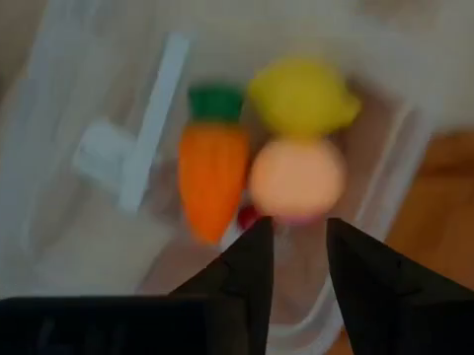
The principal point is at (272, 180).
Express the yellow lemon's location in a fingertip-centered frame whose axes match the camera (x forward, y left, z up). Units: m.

(0.057, -0.006, 0.063)

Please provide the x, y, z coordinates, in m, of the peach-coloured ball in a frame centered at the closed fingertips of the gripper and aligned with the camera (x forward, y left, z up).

(0.062, -0.003, 0.020)

